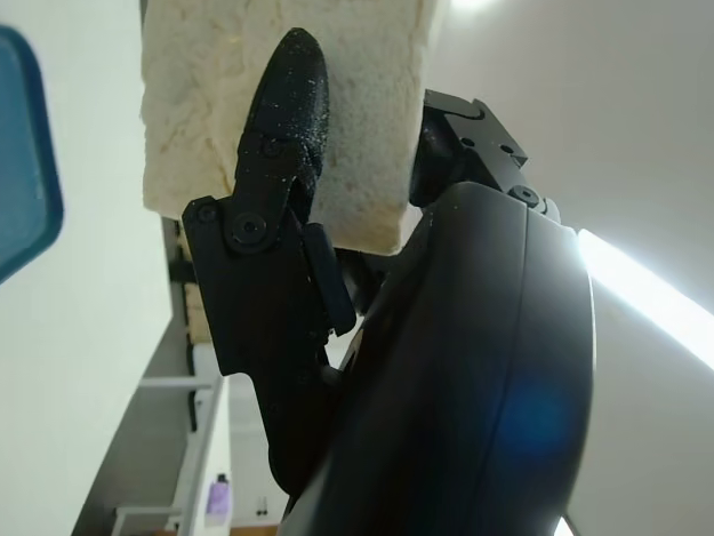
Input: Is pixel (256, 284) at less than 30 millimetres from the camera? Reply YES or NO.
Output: NO
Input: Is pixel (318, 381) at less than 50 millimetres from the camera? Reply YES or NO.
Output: NO
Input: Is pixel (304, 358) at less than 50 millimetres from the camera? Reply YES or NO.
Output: NO
